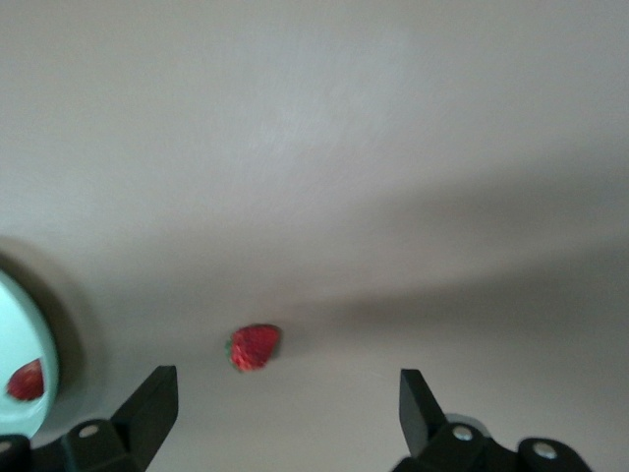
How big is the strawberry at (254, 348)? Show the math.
True span ≈ 3.6 cm
Endpoints: (226, 348), (273, 348)
Span in pixels = 273 - 226 = 47 px
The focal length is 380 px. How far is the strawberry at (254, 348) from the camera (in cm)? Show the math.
Distance from the camera = focal length × true span / span in pixels = 380 × 3.6 / 47 = 29.1 cm
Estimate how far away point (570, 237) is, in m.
0.22
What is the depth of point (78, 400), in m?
0.34
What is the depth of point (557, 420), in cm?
24.6
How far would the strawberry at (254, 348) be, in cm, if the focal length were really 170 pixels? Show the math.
Distance from the camera = focal length × true span / span in pixels = 170 × 3.6 / 47 = 13.0 cm
